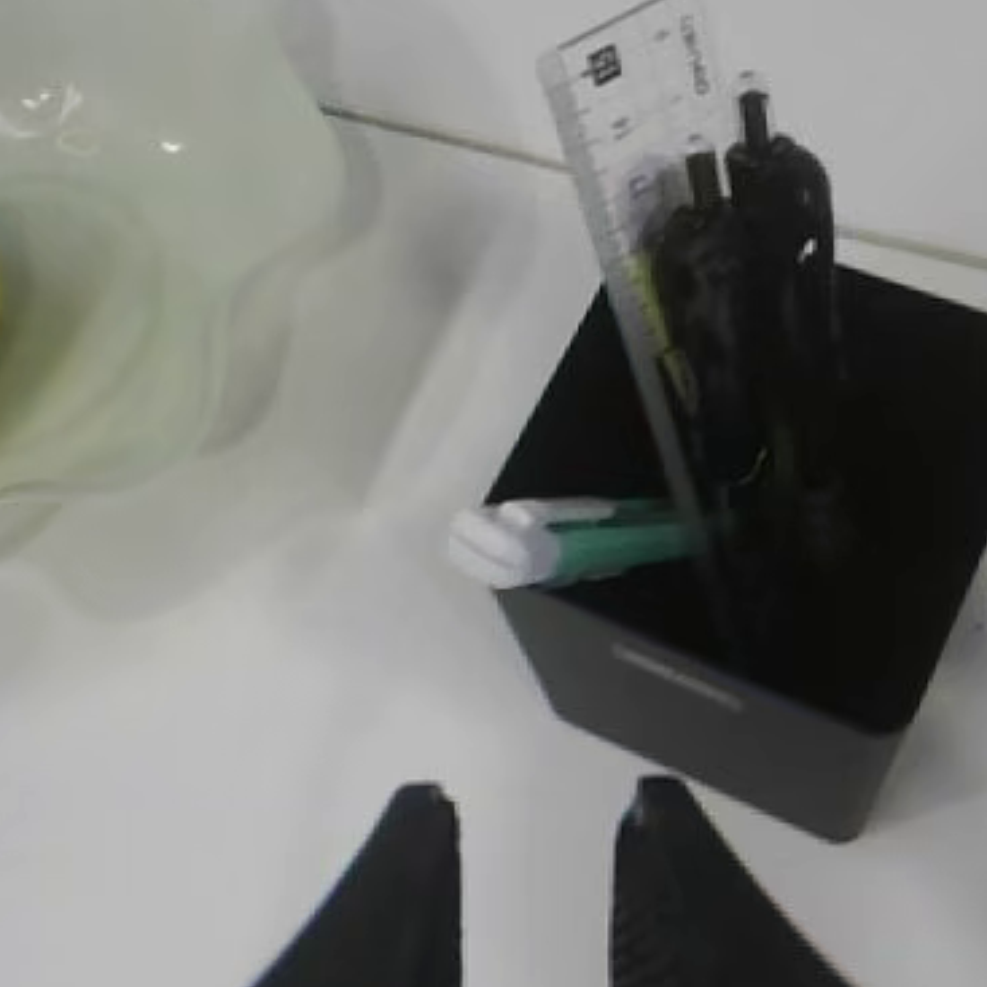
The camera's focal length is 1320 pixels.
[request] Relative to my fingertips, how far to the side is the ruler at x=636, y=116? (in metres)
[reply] 0.019 m to the right.
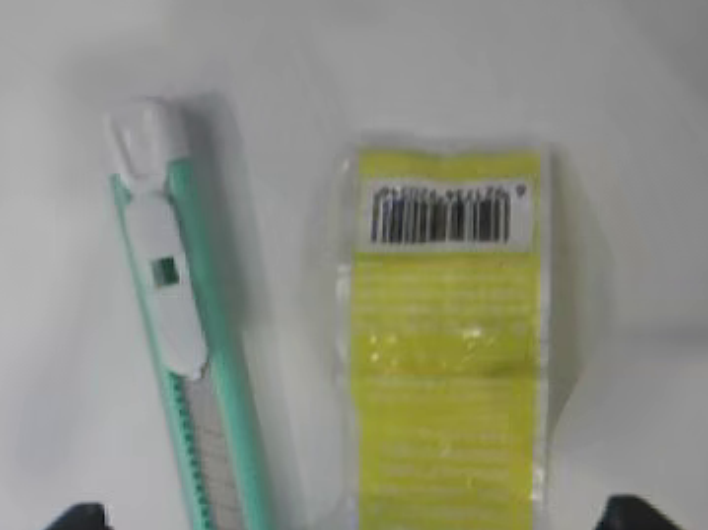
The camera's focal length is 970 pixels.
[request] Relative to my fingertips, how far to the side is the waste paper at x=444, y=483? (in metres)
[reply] 0.020 m to the right.
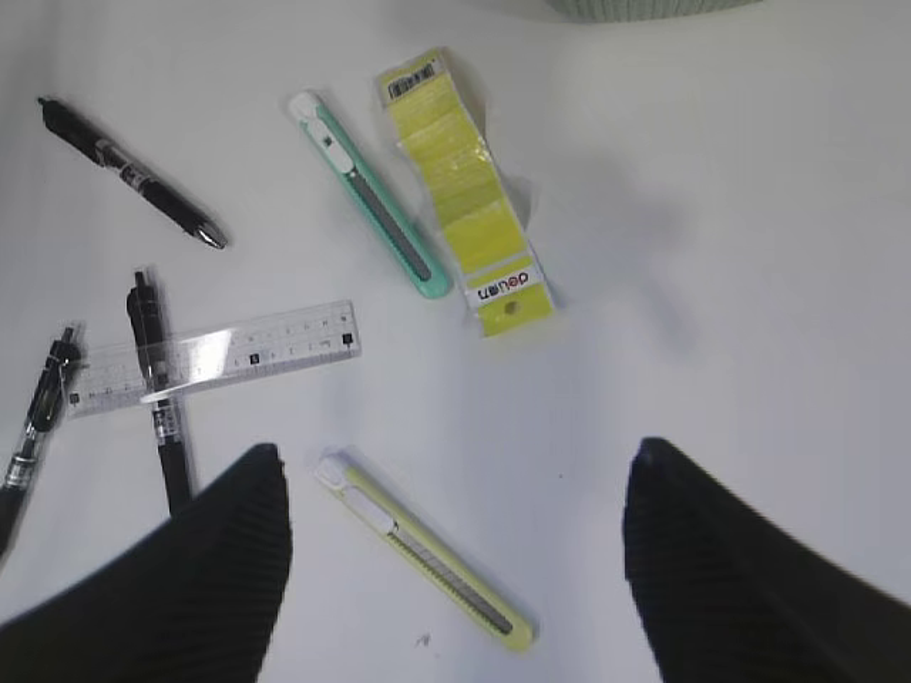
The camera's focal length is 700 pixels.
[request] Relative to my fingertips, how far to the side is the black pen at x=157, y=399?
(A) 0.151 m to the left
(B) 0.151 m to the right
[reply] A
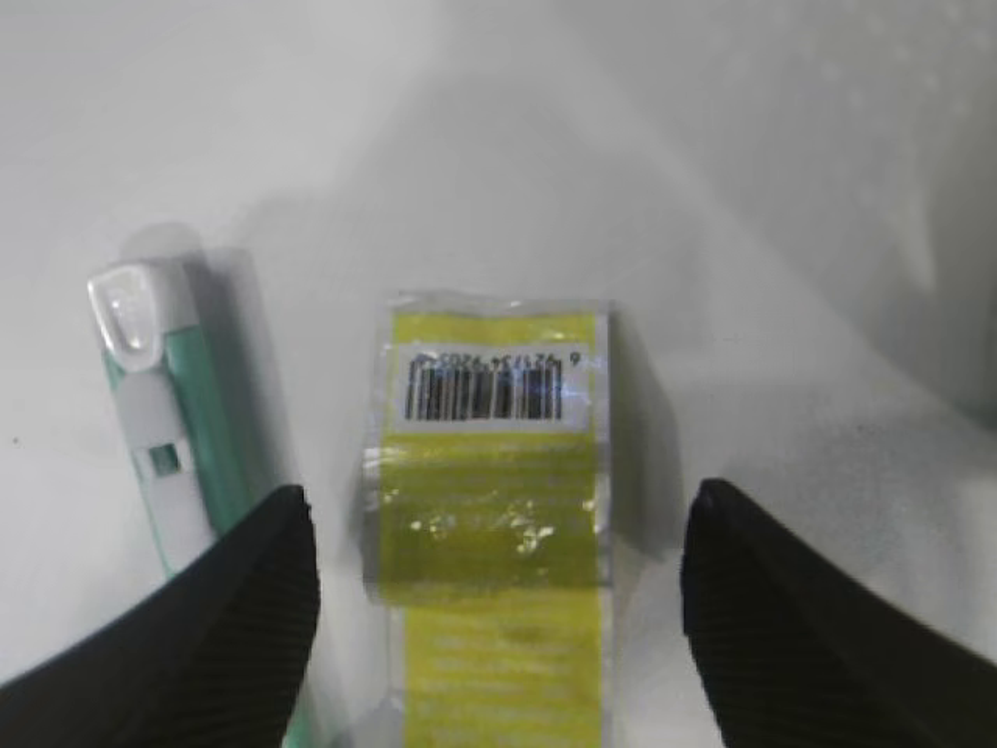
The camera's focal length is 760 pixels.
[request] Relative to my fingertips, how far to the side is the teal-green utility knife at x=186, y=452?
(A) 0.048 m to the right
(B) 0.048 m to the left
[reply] B
